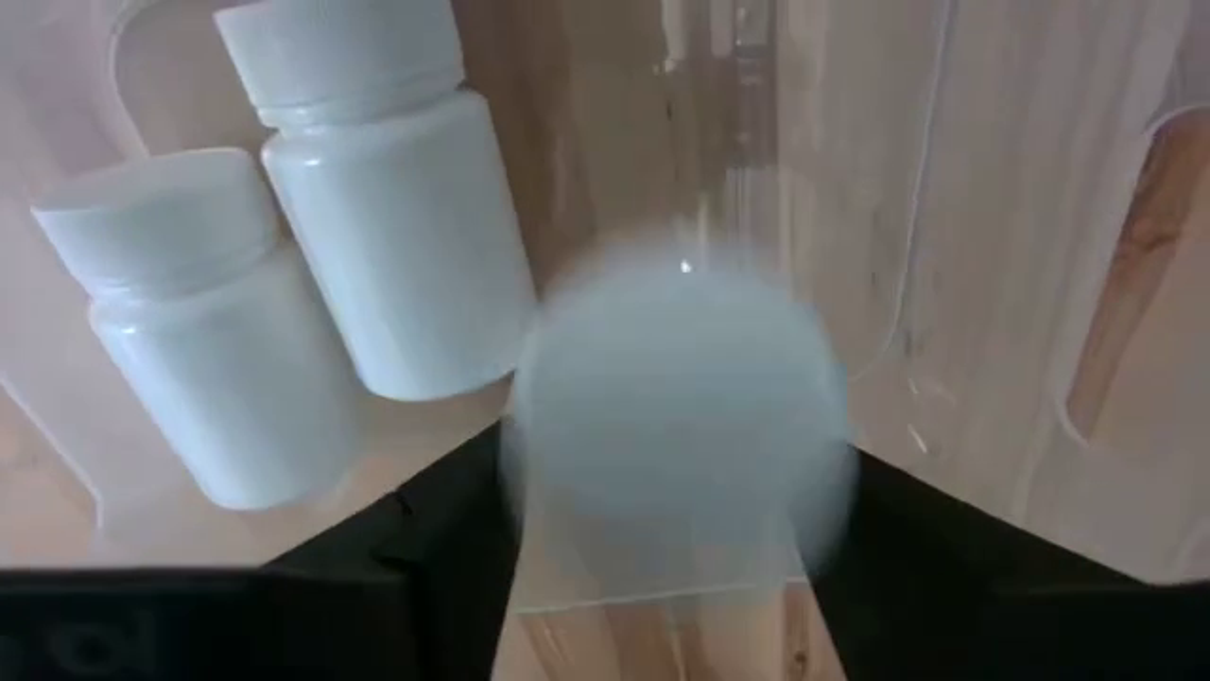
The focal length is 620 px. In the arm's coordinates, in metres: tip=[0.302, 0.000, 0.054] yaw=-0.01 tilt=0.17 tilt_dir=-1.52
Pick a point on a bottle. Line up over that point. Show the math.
Bottle: pixel (384, 167)
Where the gripper would land: (646, 309)
Offset right in the image ≈ -0.044 m
Offset up in the image ≈ 0.049 m
Image right, in the arm's axes = (cos(yaw), sin(yaw)) = (cos(-0.01), sin(-0.01)) = (1.000, -0.010)
Image up, in the arm's axes = (-sin(yaw), cos(yaw)) = (0.010, 1.000)
Move = offset right × image right + offset up × image up = -0.044 × (1.000, -0.010) + 0.049 × (0.010, 1.000) = (-0.044, 0.049) m
Goal = tip + move = (0.302, 0.000) + (-0.044, 0.049) = (0.258, 0.049) m
Distance to move = √((-0.044)² + 0.049²) = 0.066 m
Lined up before moving (within 0.02 m)? 0.066 ≥ 0.02, so no
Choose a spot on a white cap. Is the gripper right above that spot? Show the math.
White cap: pixel (157, 218)
Where the gripper would land: (646, 309)
Offset right in the image ≈ -0.085 m
Offset up in the image ≈ 0.039 m
Image right, in the arm's axes = (cos(yaw), sin(yaw)) = (cos(-0.01), sin(-0.01)) = (1.000, -0.010)
Image up, in the arm's axes = (-sin(yaw), cos(yaw)) = (0.010, 1.000)
Move = offset right × image right + offset up × image up = -0.085 × (1.000, -0.010) + 0.039 × (0.010, 1.000) = (-0.085, 0.040) m
Goal = tip + move = (0.302, 0.000) + (-0.085, 0.040) = (0.217, 0.040) m
Distance to move = √((-0.085)² + 0.040²) = 0.094 m
Lined up (within 0.02 m)? 0.094 ≥ 0.02, so no
